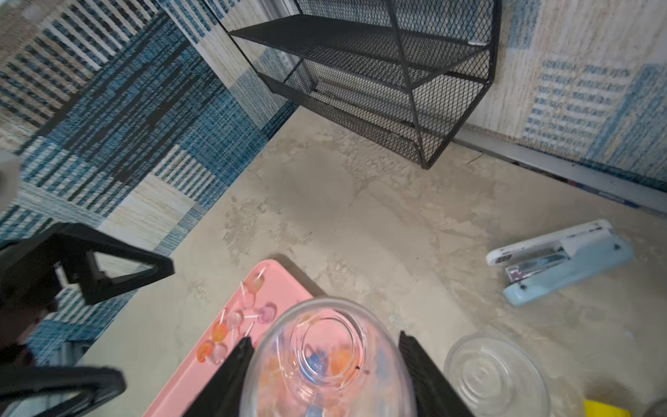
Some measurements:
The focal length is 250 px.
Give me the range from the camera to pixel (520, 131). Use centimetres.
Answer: 33.2 cm
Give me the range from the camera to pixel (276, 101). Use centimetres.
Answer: 59.0 cm
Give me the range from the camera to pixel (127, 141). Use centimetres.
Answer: 43.0 cm
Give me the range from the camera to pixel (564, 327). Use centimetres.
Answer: 24.0 cm
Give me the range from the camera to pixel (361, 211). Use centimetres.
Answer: 37.6 cm
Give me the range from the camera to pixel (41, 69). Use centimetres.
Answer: 33.3 cm
